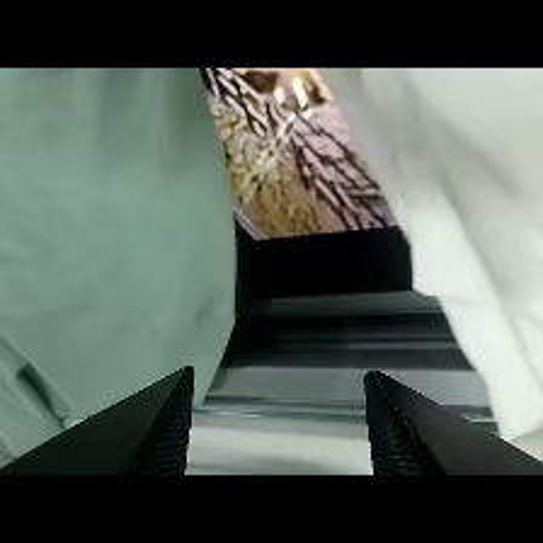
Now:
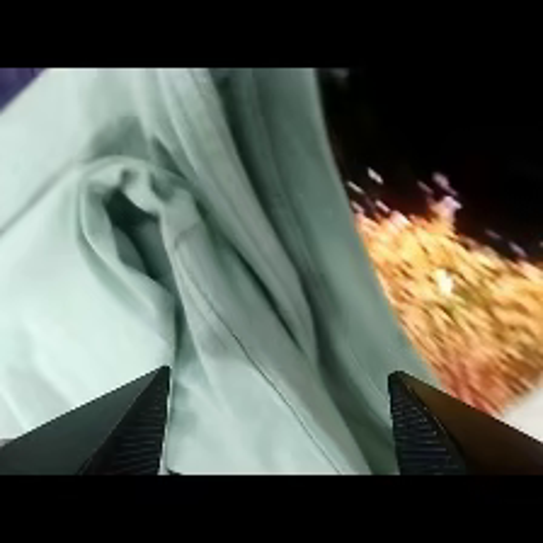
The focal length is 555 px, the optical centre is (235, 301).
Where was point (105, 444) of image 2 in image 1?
on the gripper
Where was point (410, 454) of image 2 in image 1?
on the gripper
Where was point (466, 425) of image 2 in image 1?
on the gripper
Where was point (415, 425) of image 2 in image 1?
on the gripper
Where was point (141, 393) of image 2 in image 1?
on the gripper
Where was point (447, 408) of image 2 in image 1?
on the gripper
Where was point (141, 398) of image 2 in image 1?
on the gripper
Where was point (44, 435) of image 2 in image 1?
on the gripper
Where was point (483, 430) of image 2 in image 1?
on the gripper
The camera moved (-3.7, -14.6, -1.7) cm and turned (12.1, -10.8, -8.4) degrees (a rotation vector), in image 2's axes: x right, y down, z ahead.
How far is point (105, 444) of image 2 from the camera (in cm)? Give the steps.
Same point in image 1: it moves with the camera, so can't triangulate
Estimated depth ≈ 11.9 cm
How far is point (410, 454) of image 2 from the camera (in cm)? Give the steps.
Same point in image 1: it moves with the camera, so can't triangulate
Estimated depth ≈ 14.8 cm
